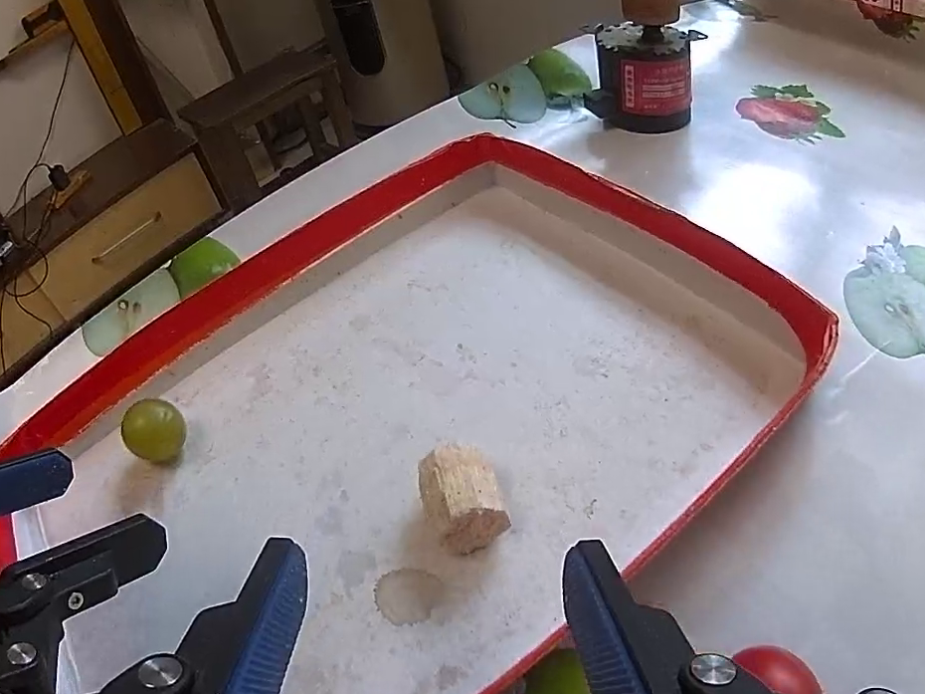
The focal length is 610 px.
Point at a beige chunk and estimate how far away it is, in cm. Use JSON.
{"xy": [462, 498], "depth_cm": 17.5}
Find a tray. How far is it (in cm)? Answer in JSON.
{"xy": [500, 300], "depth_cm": 25.6}
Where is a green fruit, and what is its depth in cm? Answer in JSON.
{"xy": [152, 425], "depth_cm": 22.7}
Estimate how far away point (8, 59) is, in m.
1.342
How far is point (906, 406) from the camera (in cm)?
18.2
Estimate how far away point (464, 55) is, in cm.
196.6
